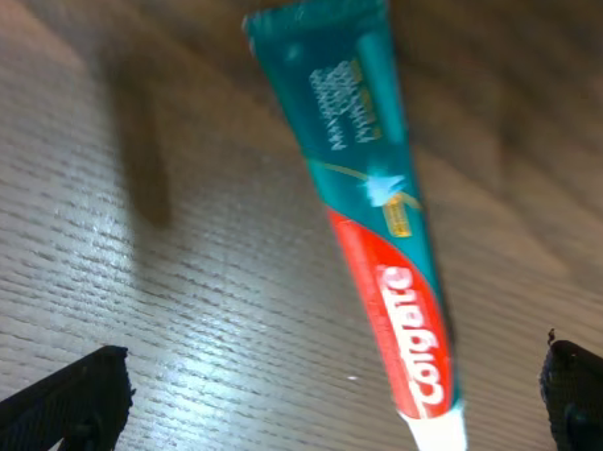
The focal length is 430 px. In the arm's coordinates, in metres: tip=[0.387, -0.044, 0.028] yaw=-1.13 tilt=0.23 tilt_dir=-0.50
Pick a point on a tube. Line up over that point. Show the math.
Tube: pixel (319, 37)
Where the gripper would land: (300, 281)
Error right in the image ~ 0.003 m
Error up in the image ~ 0.070 m
Image right, in the arm's axes = (cos(yaw), sin(yaw)) = (cos(-1.13), sin(-1.13)) = (0.427, -0.904)
Image up, in the arm's axes = (-sin(yaw), cos(yaw)) = (0.904, 0.427)
Move = error right * image right + error up * image up = 0.003 * (0.427, -0.904) + 0.070 * (0.904, 0.427) = (0.065, 0.027) m
Goal = tip + move = (0.387, -0.044) + (0.065, 0.027) = (0.452, -0.017) m
Length of the move = sqrt(0.065**2 + 0.027**2) = 0.070 m
Lined up before the move (within 0.02 m)? 0.070 >= 0.02, so no
